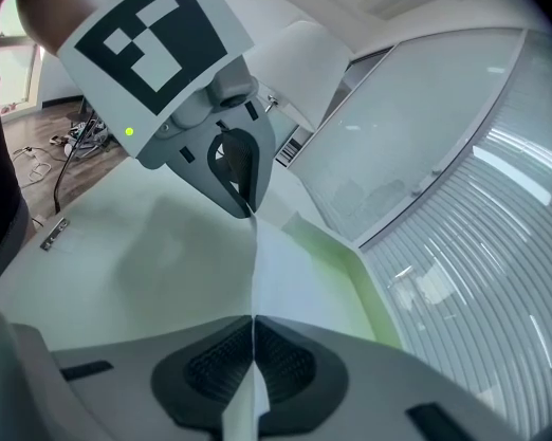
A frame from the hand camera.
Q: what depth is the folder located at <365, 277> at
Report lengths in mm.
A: 313 millimeters
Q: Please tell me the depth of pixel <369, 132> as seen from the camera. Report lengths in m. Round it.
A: 0.65 meters
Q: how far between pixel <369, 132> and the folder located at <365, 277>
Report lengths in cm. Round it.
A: 67 centimeters
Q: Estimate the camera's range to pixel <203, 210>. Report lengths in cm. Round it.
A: 20 centimeters
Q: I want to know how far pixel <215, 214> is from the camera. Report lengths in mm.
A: 211 millimeters
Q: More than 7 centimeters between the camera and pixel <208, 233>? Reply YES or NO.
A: YES
